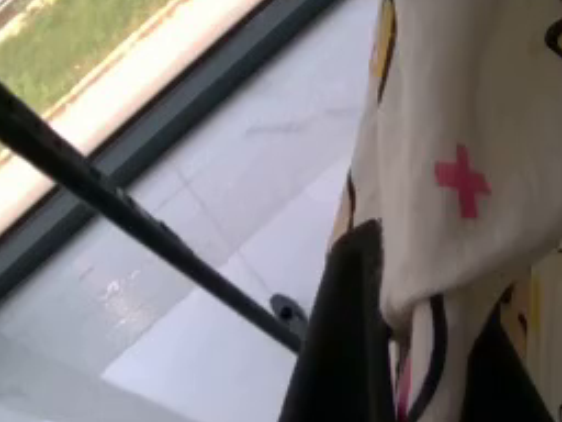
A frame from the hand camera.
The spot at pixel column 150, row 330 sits 112.8 centimeters from the camera.
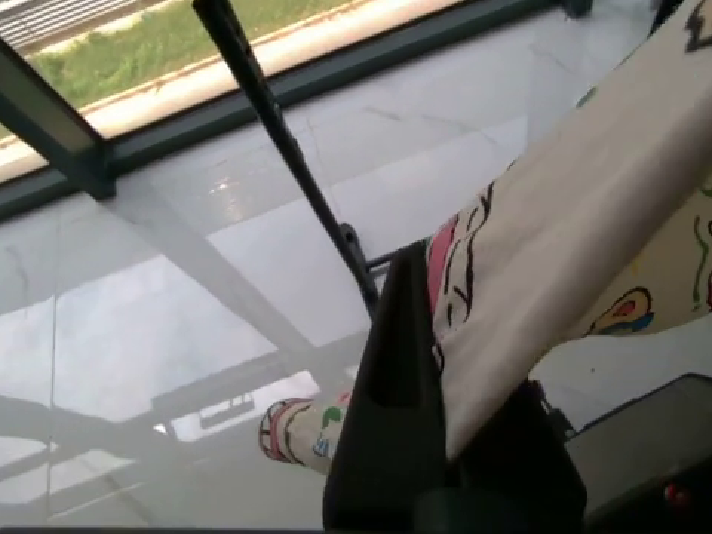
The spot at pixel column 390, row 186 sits 106.0 centimeters from the camera.
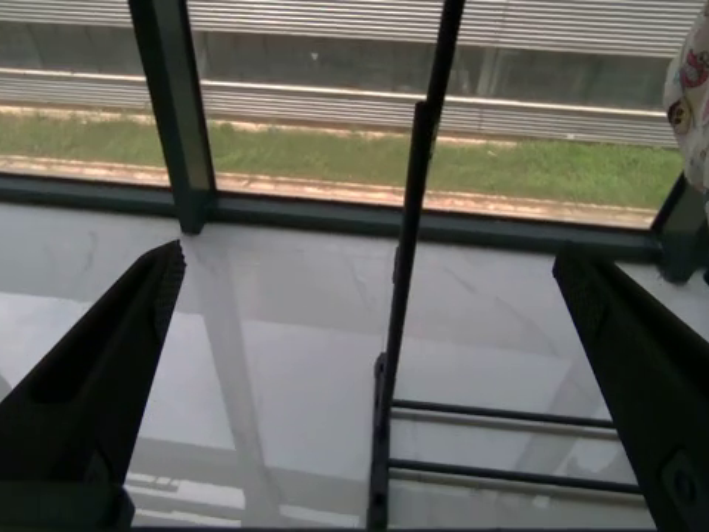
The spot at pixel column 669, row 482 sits 15.0 centimeters from the camera.
